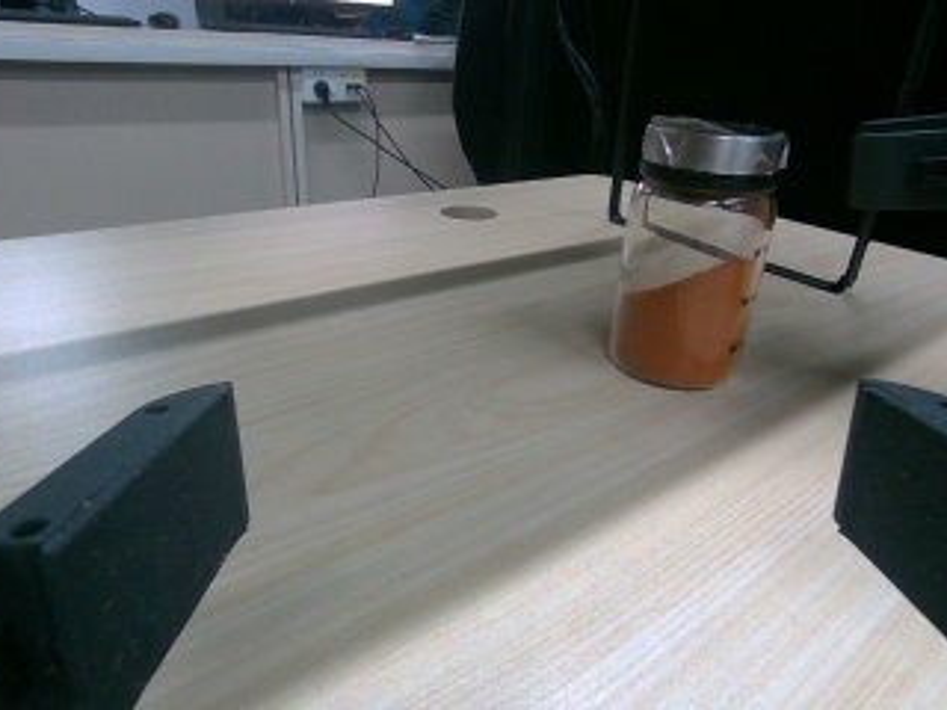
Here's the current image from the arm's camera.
longest side of the jar (centimetres) = 11.1
width across the jar (centimetres) = 5.6
